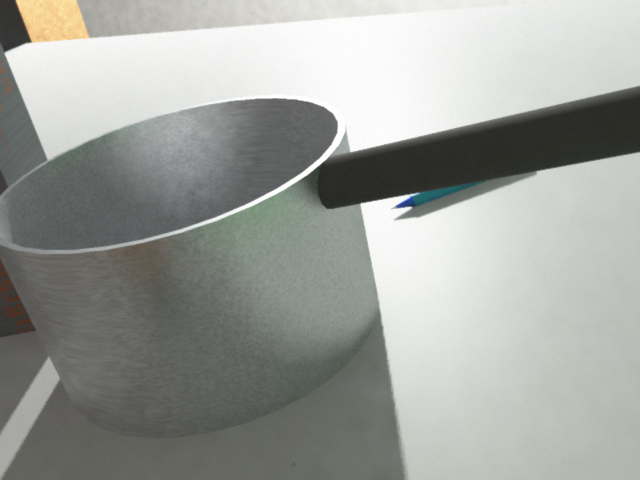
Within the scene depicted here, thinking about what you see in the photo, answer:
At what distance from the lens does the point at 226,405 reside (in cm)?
34.1

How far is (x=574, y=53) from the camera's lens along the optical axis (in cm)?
68.9

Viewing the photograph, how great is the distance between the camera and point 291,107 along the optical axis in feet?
1.402

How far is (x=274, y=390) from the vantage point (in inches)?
13.60

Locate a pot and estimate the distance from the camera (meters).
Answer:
(251, 268), 0.320 meters

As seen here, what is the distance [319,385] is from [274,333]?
39mm

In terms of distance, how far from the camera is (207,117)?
17.84 inches

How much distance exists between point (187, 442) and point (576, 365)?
166mm

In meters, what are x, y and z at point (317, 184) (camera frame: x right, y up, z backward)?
(-0.001, 0.023, -0.333)

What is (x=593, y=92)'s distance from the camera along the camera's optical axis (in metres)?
0.599

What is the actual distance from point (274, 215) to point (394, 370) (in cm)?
9.3

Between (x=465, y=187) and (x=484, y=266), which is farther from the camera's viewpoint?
(x=465, y=187)

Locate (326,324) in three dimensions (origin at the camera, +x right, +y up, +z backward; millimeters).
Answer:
(3, -37, -352)

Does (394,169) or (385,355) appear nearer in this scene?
(394,169)

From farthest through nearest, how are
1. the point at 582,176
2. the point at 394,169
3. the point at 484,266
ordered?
the point at 582,176
the point at 484,266
the point at 394,169

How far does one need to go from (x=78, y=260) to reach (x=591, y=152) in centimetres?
19.1

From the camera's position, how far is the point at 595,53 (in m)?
0.677

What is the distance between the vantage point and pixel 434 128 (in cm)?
60.7
